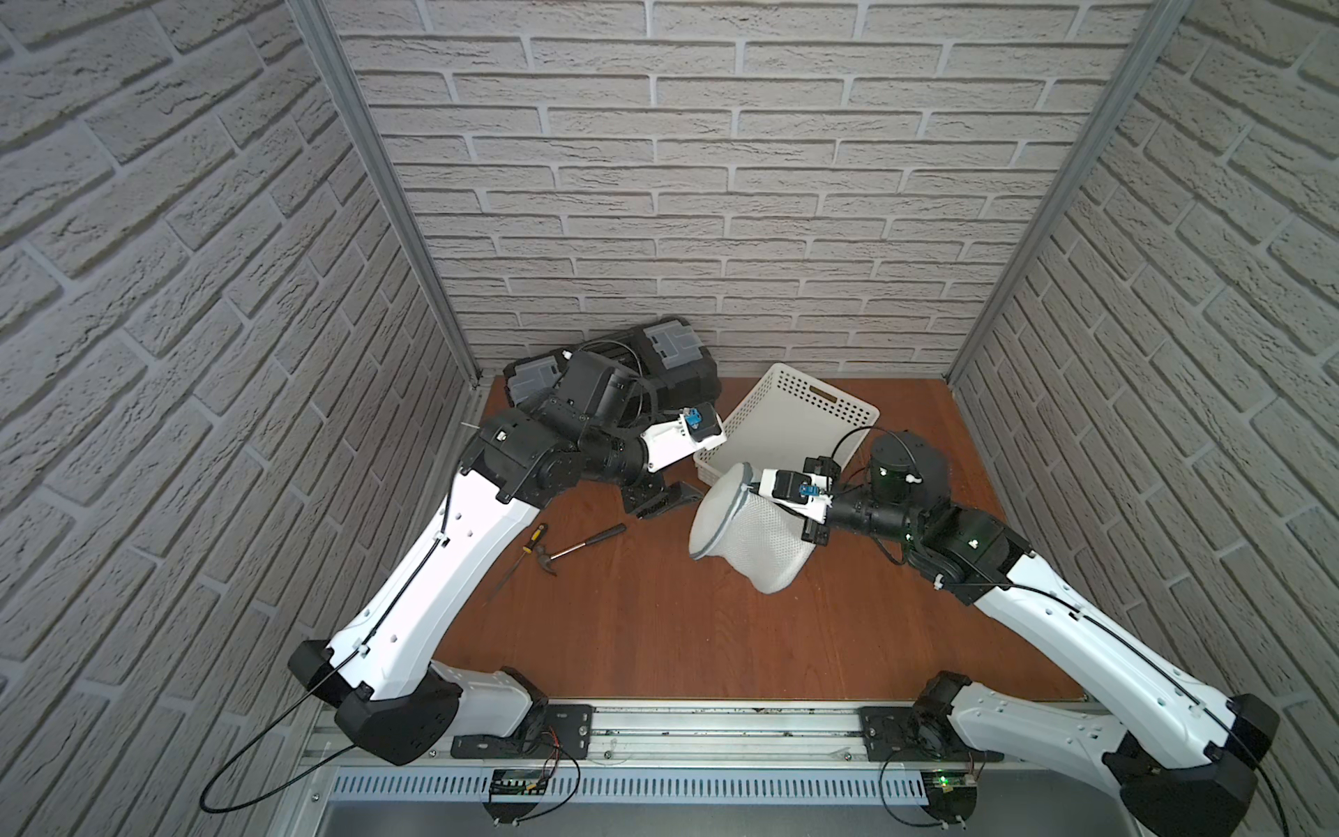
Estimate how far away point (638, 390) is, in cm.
98.2
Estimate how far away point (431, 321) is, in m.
1.09
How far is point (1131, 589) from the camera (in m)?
0.77
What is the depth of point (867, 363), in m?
1.25
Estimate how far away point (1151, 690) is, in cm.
41.0
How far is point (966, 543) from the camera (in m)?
0.48
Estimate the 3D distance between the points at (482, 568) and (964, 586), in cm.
44.3
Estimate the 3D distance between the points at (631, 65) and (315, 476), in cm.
77.4
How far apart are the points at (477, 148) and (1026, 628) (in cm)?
102.2
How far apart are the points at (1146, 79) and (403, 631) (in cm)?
117.9
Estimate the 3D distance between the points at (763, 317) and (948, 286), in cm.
39.6
